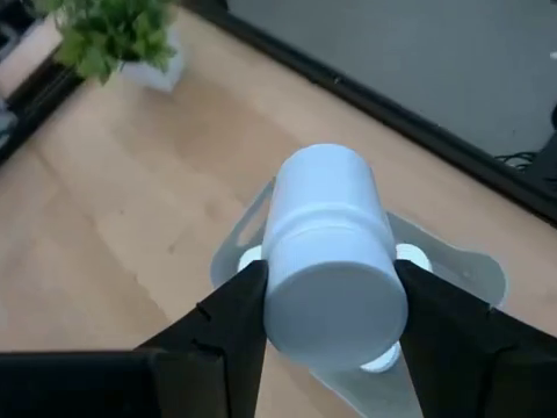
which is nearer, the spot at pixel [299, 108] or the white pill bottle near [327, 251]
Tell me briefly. The white pill bottle near [327, 251] sits closer.
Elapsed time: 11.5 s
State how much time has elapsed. 11.5 seconds
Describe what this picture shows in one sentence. A black gripper holds a white bottle above a pale grey container with white round-topped items in it, on a light wooden table.
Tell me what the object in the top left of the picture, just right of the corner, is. It is a small green leafy plant in a white pot.
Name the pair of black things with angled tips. gripper fingers
